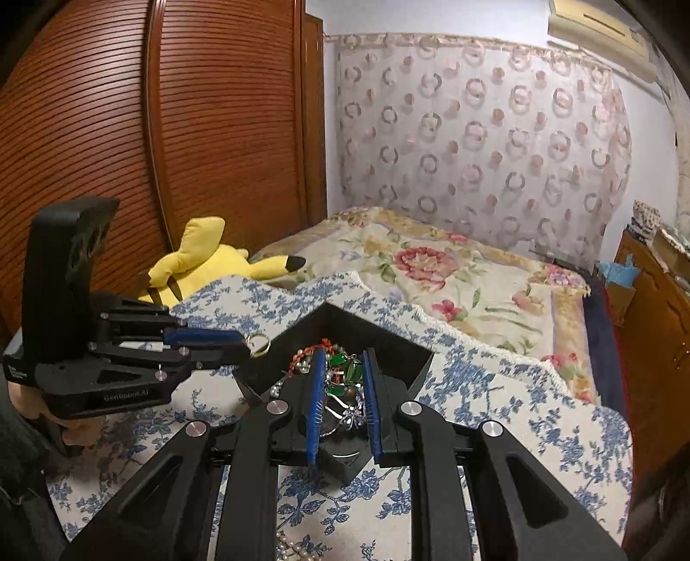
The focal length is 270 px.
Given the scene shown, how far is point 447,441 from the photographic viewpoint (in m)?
0.061

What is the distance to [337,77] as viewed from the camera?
165.7 cm

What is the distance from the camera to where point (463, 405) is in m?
0.232

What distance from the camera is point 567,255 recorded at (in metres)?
1.406

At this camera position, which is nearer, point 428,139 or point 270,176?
point 270,176

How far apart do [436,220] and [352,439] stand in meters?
1.970

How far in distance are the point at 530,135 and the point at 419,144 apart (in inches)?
32.78

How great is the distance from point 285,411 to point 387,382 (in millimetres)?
40

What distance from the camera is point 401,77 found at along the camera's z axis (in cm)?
144.2

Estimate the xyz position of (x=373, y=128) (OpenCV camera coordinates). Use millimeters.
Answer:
(234, -1263, 1785)

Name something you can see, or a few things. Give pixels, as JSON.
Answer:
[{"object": "wardrobe", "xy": [130, 130]}]

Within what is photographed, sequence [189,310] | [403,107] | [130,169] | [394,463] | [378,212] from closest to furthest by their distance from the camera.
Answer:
1. [394,463]
2. [189,310]
3. [130,169]
4. [378,212]
5. [403,107]

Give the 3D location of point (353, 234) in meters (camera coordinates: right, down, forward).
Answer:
(0.046, -0.255, 1.180)

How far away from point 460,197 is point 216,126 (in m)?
1.644

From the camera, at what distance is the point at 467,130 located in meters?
1.439

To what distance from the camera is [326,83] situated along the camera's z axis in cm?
168.8

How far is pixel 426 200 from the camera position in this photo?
1.881 meters

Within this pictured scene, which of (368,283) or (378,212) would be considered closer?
(368,283)
